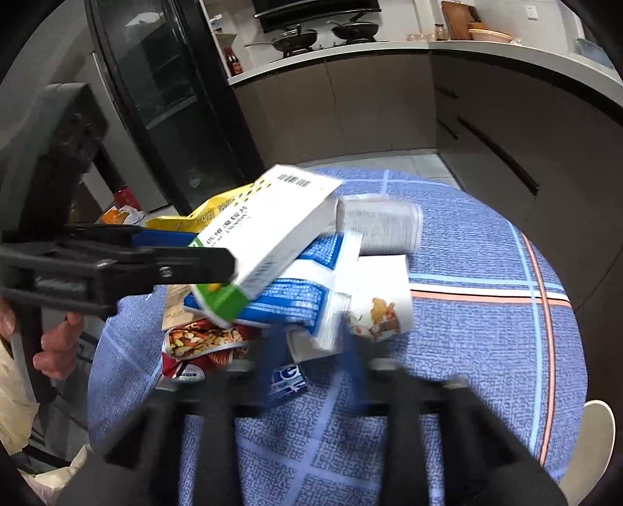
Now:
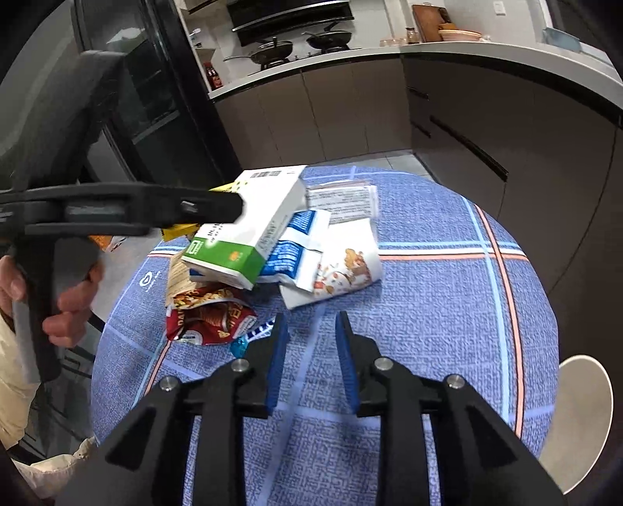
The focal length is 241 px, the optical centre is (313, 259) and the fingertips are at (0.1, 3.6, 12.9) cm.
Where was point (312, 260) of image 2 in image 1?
[336, 308]
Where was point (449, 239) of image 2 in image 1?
[495, 277]
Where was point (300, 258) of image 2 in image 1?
[322, 305]
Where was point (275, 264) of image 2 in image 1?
[290, 312]
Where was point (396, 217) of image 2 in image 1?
[438, 242]
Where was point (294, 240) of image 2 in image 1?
[316, 279]
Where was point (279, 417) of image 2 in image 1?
[289, 474]
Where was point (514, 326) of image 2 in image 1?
[550, 388]
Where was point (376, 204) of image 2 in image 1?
[419, 228]
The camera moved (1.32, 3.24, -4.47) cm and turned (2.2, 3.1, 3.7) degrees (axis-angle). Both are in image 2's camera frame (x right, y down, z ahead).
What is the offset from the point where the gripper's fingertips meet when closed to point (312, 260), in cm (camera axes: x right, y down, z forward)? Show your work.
Same point in image 1: (336, 308)
Lens distortion: small
Corrected for the turn = (336, 308) rotated by (-2.2, -3.1, -3.7) degrees = (326, 316)
Shift in y = 316 - 260 = 56 px
Pixels from centre = 316 - 259 = 57 px
Depth = (focal length * move down - pixels from centre * move ahead) / shift = (241 * 3.24 - 57 * (-4.47)) / 56 = (780.84 - (-254.79)) / 56 = 1035.63 / 56 = 18.5 cm
Right of the camera = (x - centre x) * depth / focal length = (312 - 313) * 18.5 / 241 = -0.1 cm
Down from the camera = (y - centre y) * depth / focal length = (260 - 259) * 18.5 / 241 = 0.1 cm
Offset = (right, down, depth) - fingertips = (-0.1, 0.1, 18.5) - (0.1, 3.6, 12.9) = (-0.2, -3.5, 5.6) cm
Between the fingers? no
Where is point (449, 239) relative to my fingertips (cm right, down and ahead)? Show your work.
Same point in image 1: (495, 277)
Lens distortion: too large to triangulate
Depth: about 22.3 cm
Right of the camera: about 14.2 cm
Down from the camera: about -2.0 cm
Offset = (right, down, depth) - fingertips = (14.2, -2.0, 22.3) - (0.1, 3.6, 12.9) = (14.1, -5.6, 9.4) cm
Between the fingers? no
